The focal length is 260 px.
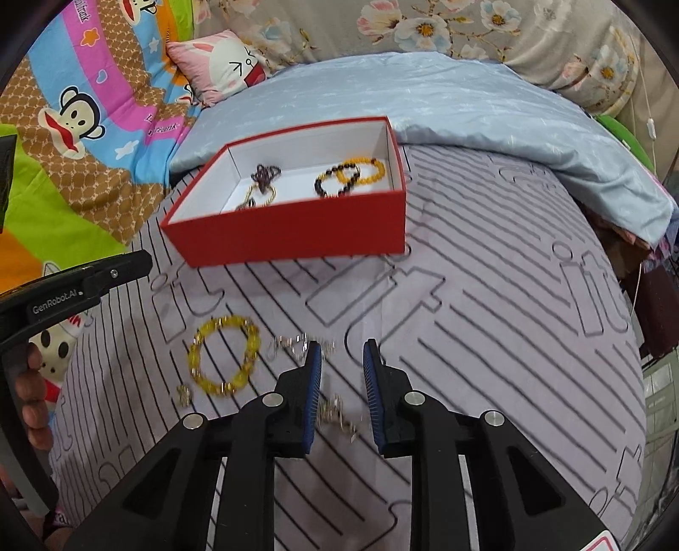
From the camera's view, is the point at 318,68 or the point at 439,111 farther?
the point at 318,68

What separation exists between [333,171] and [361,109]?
18.4 centimetres

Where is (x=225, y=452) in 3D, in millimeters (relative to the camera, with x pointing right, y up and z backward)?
(-35, -50, -62)

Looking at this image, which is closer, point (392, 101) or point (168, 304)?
point (168, 304)

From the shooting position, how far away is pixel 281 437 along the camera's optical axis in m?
0.065

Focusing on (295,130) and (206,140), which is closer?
(295,130)

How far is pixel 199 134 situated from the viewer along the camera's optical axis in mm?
476

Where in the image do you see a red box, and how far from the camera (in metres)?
[293,231], 0.209 metres

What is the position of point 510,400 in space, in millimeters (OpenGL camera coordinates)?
(115, -78, -138)

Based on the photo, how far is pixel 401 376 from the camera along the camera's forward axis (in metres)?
0.092

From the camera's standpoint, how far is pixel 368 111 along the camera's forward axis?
0.372 m

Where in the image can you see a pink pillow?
(221, 64)

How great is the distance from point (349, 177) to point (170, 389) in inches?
11.87

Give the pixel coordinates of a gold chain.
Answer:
(340, 418)

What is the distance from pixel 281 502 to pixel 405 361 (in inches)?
5.14

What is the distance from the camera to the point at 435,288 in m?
0.200

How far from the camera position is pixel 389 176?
0.979 ft

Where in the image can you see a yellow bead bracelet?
(223, 360)

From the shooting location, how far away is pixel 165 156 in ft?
1.363

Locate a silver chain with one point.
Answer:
(293,346)

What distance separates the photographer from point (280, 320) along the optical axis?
0.676 ft

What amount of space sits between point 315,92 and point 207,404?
2.144 feet
